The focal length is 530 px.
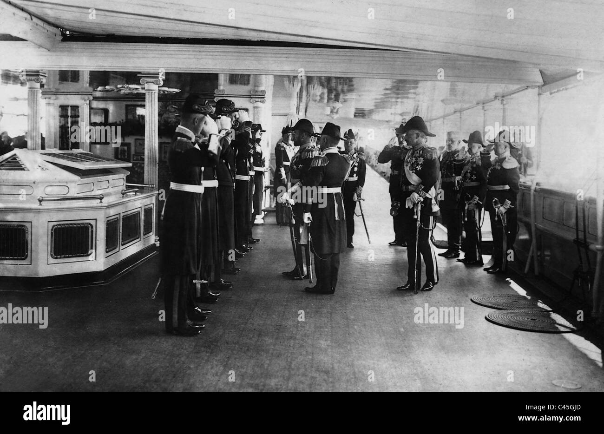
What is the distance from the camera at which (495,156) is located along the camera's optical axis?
7.25 m

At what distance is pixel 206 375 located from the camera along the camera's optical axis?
10.5ft

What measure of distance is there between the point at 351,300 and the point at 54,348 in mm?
2615

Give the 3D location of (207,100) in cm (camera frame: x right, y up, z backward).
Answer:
(-68, 84, -383)

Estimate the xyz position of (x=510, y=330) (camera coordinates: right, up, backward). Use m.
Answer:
(1.68, -0.91, -4.27)

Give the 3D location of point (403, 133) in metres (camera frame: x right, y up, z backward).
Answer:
(1.04, 0.86, -5.46)

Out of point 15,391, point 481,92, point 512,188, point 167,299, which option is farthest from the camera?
point 481,92

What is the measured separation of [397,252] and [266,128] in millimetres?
4370

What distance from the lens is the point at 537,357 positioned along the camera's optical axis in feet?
12.0

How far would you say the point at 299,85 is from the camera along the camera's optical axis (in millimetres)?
10047

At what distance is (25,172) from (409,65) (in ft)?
14.0

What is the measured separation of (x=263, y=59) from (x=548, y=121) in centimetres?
347

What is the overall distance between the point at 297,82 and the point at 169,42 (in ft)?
12.0

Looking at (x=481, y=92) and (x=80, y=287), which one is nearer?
(x=80, y=287)

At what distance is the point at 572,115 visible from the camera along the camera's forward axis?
6055 millimetres

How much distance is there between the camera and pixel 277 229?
31.0ft

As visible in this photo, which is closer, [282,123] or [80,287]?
[80,287]

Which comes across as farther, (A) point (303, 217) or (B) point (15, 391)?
(A) point (303, 217)

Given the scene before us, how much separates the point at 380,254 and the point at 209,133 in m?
4.19

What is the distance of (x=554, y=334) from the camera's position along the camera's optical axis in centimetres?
416

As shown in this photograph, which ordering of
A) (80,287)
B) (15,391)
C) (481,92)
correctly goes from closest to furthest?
(15,391) → (80,287) → (481,92)

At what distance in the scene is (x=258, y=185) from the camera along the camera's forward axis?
8.46 metres

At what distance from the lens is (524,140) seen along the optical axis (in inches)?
359
